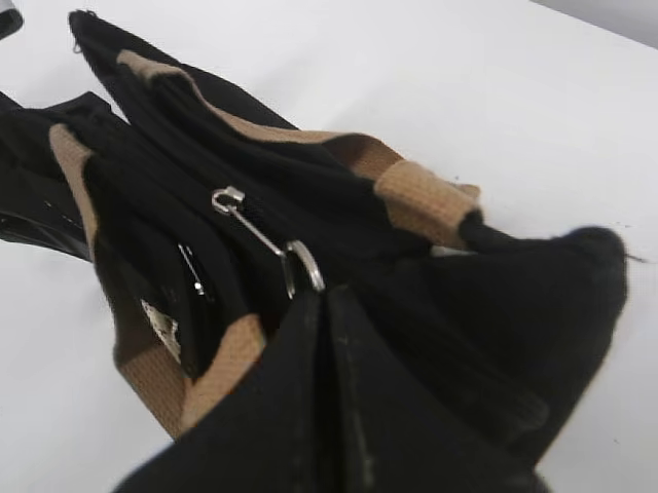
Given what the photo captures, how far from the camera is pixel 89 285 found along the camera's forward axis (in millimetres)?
388

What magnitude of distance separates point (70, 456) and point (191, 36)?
37.2 cm

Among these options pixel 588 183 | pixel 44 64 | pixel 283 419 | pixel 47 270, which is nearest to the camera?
pixel 283 419

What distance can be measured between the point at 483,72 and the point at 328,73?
0.123 meters

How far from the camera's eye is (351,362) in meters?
0.086

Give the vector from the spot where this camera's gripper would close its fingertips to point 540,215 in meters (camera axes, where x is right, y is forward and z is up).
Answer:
(0.129, 0.190, 0.033)

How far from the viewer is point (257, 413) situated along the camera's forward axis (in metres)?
0.072

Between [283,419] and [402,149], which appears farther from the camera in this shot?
[402,149]

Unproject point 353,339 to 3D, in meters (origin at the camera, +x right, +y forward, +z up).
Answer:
(0.004, 0.094, -0.021)

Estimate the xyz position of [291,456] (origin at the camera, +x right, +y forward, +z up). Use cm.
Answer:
(-0.5, 6.1, -2.7)

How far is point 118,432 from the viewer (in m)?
0.327

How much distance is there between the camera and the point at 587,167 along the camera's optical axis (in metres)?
0.316

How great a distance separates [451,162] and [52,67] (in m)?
0.437

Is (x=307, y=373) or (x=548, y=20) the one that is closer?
(x=307, y=373)

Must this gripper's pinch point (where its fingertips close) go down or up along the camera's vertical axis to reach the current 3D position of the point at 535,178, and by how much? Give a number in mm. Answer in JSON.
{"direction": "up", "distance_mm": 57}

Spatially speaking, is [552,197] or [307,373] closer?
[307,373]

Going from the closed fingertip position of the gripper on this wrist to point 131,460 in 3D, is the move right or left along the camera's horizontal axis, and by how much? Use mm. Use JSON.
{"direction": "left", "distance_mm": 123}

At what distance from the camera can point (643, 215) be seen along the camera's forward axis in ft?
0.967

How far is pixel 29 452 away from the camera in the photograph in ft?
1.107

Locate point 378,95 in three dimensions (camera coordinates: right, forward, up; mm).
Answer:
(37, 390, 103)

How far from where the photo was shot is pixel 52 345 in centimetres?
37.2

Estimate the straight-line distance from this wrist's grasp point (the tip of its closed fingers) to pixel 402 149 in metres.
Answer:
0.258

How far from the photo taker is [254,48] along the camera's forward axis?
455mm

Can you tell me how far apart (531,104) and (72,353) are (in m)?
0.367

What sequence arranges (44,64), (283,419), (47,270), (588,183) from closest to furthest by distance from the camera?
(283,419)
(588,183)
(47,270)
(44,64)

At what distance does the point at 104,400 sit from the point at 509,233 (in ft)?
0.937

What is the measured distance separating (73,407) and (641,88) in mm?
431
